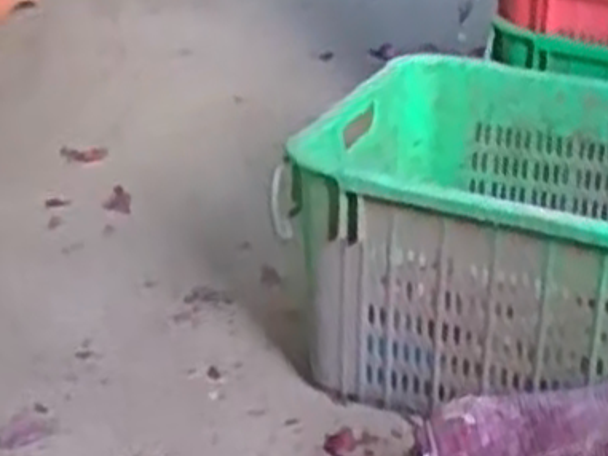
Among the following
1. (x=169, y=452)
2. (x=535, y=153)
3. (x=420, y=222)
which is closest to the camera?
(x=420, y=222)

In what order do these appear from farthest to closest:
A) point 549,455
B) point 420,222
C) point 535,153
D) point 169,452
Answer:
point 535,153 → point 169,452 → point 420,222 → point 549,455

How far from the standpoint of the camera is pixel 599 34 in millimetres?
1572

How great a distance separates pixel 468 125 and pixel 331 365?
359 mm

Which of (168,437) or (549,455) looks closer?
(549,455)

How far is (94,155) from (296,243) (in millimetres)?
673

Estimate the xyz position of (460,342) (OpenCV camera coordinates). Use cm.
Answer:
(16.0, 11.7, 122.5)

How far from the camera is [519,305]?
3.914 ft

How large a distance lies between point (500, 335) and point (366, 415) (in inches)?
7.56

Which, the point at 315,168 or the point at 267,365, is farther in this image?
the point at 267,365

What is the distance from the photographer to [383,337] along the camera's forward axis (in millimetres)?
1250

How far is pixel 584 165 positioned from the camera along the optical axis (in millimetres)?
1451

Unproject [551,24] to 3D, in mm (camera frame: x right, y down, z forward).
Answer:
(316, -260, 1518)

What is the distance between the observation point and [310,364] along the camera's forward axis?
133.6cm

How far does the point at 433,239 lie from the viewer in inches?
46.46

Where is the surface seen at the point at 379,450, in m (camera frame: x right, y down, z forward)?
(0.081, 0.240, 1.295)

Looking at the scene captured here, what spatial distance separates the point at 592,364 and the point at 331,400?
312 mm

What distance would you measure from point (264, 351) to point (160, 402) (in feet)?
0.475

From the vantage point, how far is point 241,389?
1.342m

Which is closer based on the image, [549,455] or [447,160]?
[549,455]

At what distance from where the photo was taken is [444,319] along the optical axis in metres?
1.215

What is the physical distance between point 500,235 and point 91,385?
521mm

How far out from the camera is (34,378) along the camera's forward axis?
1.336 metres
